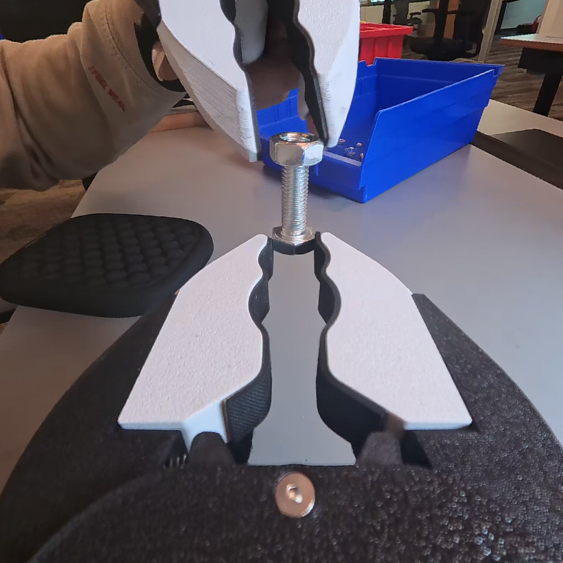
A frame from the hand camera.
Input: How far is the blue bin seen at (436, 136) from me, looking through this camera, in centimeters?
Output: Looking through the camera, the blue bin seen at (436, 136) is about 40.1 centimeters away.
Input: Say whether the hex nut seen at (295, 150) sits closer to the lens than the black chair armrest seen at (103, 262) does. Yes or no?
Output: Yes
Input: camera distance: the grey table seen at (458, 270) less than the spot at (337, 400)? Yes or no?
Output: No
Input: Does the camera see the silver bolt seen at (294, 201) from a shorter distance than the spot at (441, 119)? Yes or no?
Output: Yes
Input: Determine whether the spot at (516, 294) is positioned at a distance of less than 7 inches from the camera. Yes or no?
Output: No
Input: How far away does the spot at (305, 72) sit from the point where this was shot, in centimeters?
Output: In camera coordinates, the spot at (305, 72) has a depth of 11.8 centimeters.
